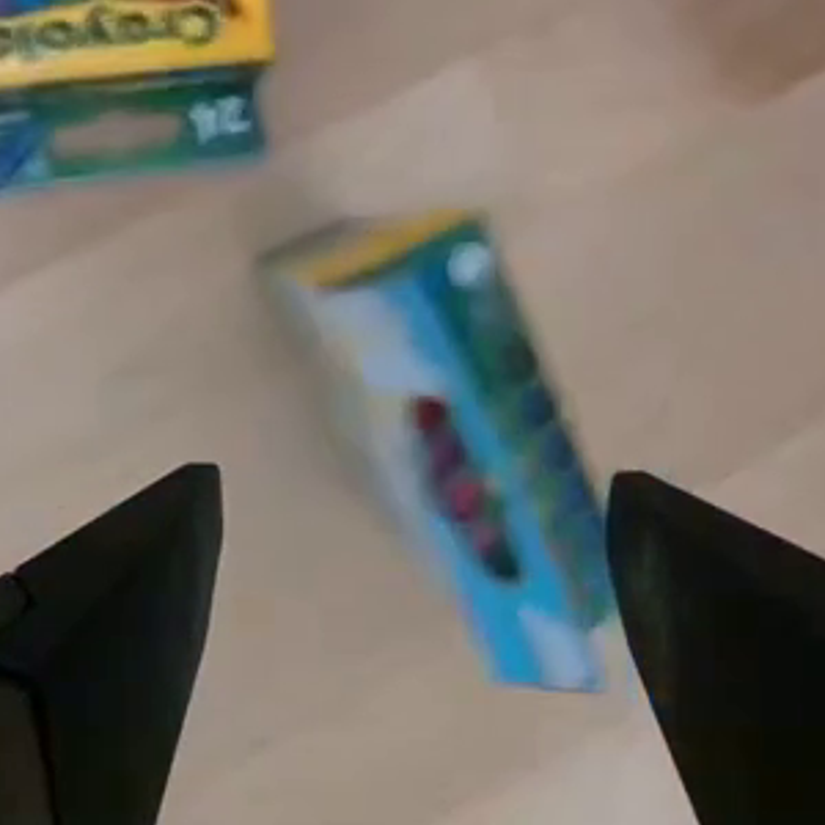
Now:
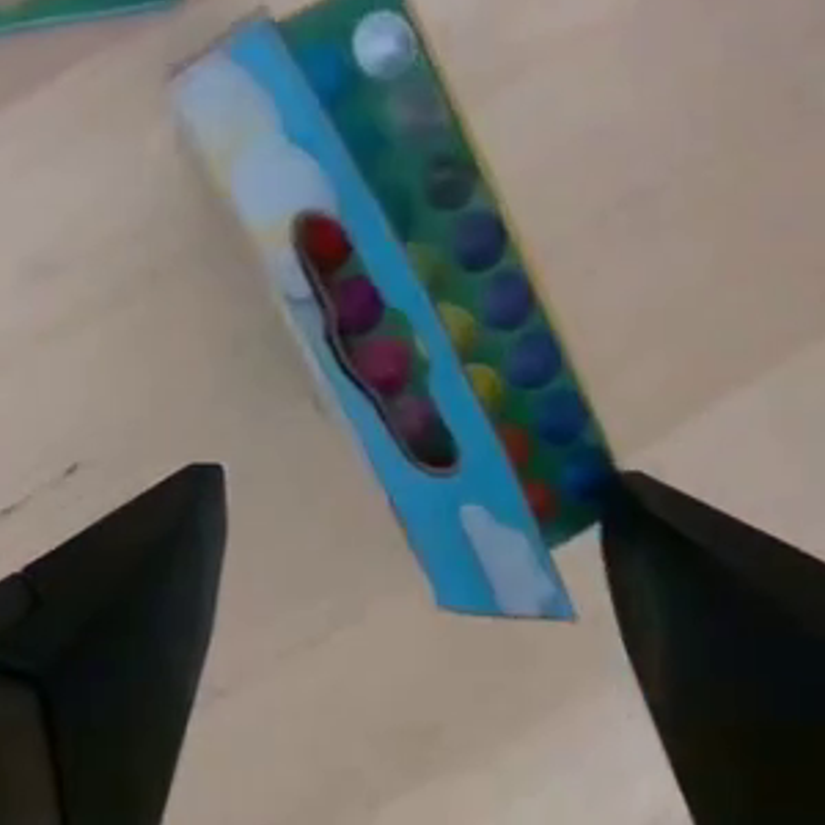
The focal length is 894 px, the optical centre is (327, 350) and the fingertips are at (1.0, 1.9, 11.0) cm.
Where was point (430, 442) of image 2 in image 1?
[498, 559]
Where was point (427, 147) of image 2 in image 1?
[501, 340]
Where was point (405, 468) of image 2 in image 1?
[478, 579]
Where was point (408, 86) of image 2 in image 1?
[486, 294]
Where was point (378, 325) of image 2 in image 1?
[459, 469]
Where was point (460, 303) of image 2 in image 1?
[527, 454]
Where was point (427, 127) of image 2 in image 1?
[500, 326]
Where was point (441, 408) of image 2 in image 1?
[511, 534]
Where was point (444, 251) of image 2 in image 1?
[514, 414]
